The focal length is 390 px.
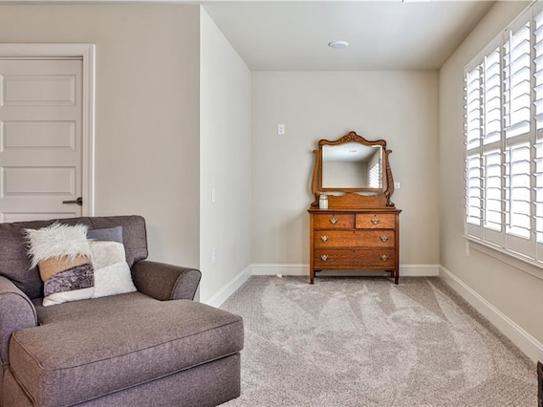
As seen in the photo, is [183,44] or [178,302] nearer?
[178,302]

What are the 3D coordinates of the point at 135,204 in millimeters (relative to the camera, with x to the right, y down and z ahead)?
(-1058, 12, 3088)

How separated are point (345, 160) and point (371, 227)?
89cm

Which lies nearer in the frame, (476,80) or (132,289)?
(132,289)

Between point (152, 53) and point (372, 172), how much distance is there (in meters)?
2.73

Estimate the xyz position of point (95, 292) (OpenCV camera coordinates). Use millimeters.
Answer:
(-932, 474, 2107)

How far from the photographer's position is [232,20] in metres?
3.30

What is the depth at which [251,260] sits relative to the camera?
187 inches

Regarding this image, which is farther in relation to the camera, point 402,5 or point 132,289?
point 402,5

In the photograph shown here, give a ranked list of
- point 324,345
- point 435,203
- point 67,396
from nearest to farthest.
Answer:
point 67,396 < point 324,345 < point 435,203

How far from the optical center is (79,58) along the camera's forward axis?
10.2ft

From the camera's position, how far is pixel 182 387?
1.64 m

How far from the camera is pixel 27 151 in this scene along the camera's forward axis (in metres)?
3.17

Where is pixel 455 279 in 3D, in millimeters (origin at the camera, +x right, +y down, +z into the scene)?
(1838, 759, 3855)

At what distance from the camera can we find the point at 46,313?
6.16 ft

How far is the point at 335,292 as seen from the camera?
12.6 ft

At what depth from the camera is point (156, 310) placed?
184cm

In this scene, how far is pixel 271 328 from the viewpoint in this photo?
285 centimetres

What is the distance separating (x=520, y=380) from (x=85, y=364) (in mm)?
2047

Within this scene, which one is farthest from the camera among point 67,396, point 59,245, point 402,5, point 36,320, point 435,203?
point 435,203

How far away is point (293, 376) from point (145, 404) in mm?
812

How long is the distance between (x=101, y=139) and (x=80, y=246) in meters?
1.23

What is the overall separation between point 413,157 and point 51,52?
3.77m
